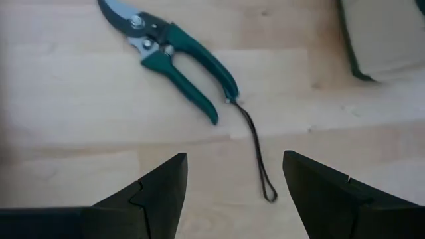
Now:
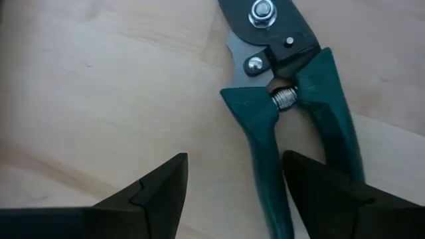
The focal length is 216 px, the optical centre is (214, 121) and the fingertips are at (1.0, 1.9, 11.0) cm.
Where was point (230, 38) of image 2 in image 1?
[129, 39]
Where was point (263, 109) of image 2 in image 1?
[163, 59]
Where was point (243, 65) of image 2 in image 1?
[142, 46]
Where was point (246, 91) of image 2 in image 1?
[151, 55]
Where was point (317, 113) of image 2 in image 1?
[186, 49]
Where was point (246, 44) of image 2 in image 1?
[137, 37]
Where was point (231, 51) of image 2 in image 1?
[134, 42]
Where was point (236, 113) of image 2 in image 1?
[152, 68]
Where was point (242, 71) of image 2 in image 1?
[143, 49]
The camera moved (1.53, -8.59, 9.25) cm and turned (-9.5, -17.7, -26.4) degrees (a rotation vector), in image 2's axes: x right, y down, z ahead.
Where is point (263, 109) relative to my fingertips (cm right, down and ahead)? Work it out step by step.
Same point in image 1: (163, 59)
Lens distortion: small
With the camera's turn undone = (163, 59) rotated by (9.5, 17.7, 26.4) degrees = (271, 17)
Parallax in y = 17 - 109 = -92 px
Pixels from centre = 17 - 121 = -104 px
Depth = (focal length * move down - pixels from centre * move ahead) / parallax = (216 * (-8.59) - (-104) * 9.25) / (-92) = (-1855.44 - (-962)) / (-92) = -893.44 / (-92) = 9.7 cm
Right of the camera = (x - centre x) * depth / focal length = (263 - 214) * 9.7 / 216 = 2.2 cm
Down from the camera = (y - centre y) * depth / focal length = (109 - 121) * 9.7 / 216 = -0.5 cm
Offset = (right, down, depth) - fingertips = (2.2, -0.5, 9.7) - (1.0, 1.9, 11.0) = (1.2, -2.4, -1.3) cm
If I closed now, would that point be between the fingertips? no
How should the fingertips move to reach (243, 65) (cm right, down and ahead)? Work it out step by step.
Same point in image 1: (142, 46)
Lens distortion: small
With the camera's turn undone = (142, 46) rotated by (9.5, 17.7, 26.4) degrees = (257, -4)
Parallax in y = -4 - 65 = -69 px
Pixels from centre = -4 - 121 = -125 px
Depth = (focal length * move down - pixels from centre * move ahead) / parallax = (216 * (-8.59) - (-125) * 9.25) / (-69) = (-1855.44 - (-1156.25)) / (-69) = -699.19 / (-69) = 10.1 cm
Right of the camera = (x - centre x) * depth / focal length = (243 - 214) * 10.1 / 216 = 1.4 cm
Down from the camera = (y - centre y) * depth / focal length = (65 - 121) * 10.1 / 216 = -2.6 cm
Offset = (right, down, depth) - fingertips = (1.4, -2.6, 10.1) - (1.0, 1.9, 11.0) = (0.4, -4.5, -0.9) cm
If I closed now, would that point be between the fingertips? no
